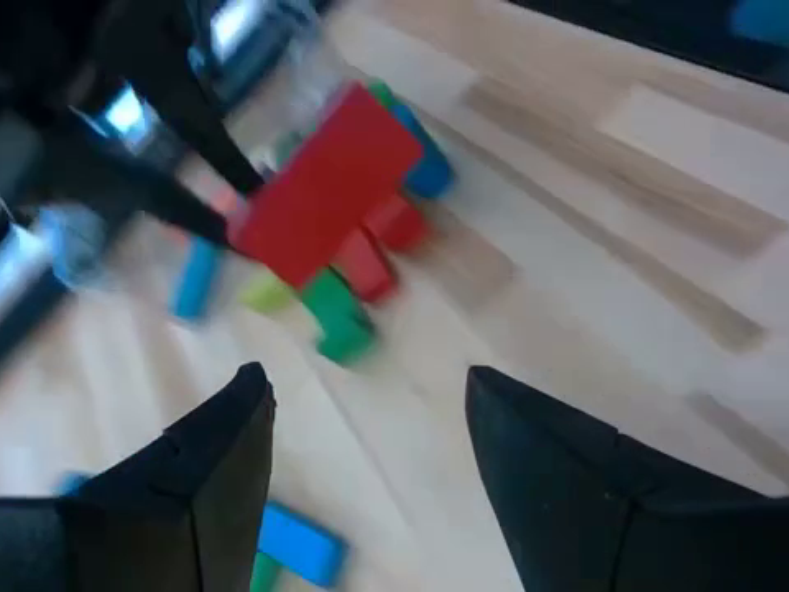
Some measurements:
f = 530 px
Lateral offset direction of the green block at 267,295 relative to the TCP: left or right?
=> Left for the green block at 267,295.
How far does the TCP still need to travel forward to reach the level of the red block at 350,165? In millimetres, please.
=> 74 mm more.
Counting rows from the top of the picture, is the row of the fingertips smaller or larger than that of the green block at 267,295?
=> The row number is larger for the fingertips.
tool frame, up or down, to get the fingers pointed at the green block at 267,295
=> Shift down.
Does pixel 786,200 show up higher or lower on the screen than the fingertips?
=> Pixel 786,200 is higher in the picture.
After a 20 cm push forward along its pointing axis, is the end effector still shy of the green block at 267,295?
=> yes
